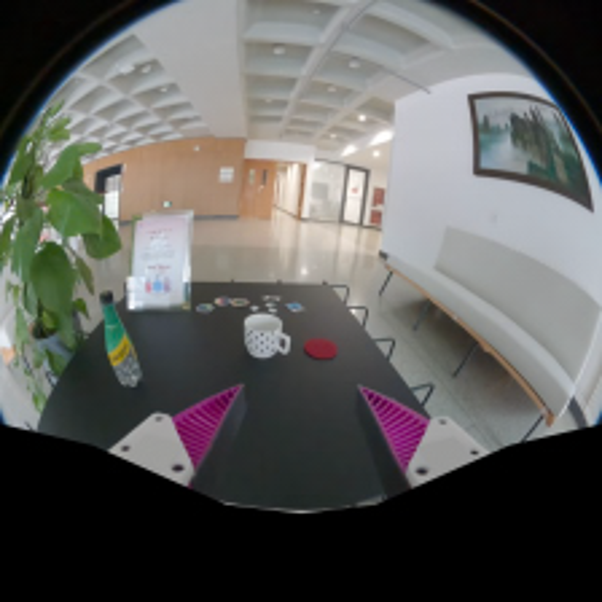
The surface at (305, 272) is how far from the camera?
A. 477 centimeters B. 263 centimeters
B. 263 centimeters

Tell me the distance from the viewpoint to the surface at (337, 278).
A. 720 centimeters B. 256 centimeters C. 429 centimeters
B. 256 centimeters

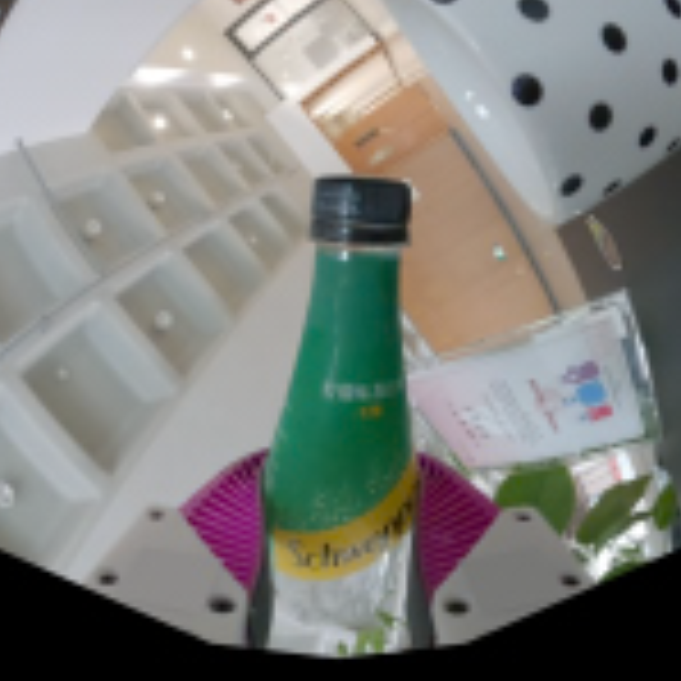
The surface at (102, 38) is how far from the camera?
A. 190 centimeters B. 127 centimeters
A. 190 centimeters

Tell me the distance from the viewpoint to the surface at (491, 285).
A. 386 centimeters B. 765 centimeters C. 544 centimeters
B. 765 centimeters

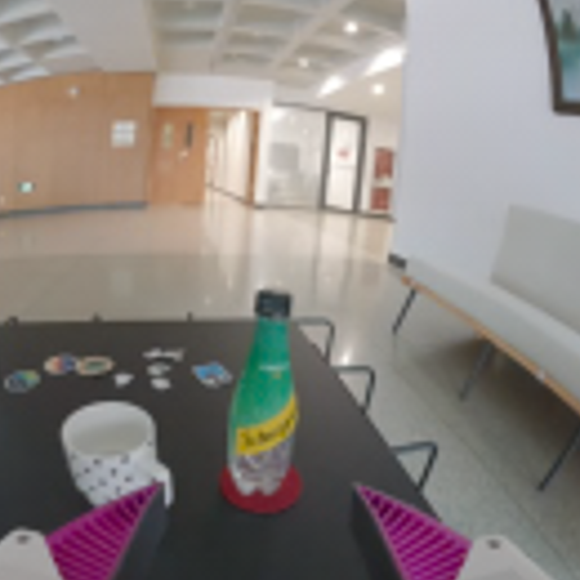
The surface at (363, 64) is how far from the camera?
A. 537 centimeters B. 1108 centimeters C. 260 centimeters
A. 537 centimeters

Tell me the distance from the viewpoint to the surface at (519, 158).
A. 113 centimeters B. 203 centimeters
B. 203 centimeters

